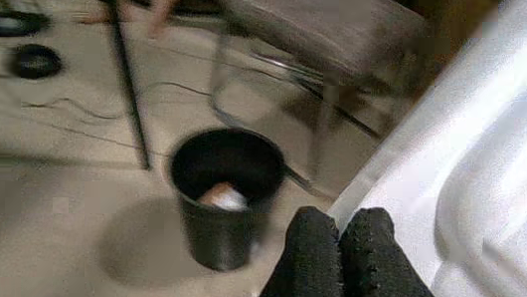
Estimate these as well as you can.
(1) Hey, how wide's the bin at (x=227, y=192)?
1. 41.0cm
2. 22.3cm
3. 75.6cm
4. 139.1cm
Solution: 2
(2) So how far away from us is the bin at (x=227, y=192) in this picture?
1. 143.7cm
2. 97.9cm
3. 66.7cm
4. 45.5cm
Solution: 2
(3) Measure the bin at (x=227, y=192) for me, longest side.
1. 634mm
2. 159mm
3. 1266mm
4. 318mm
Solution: 4
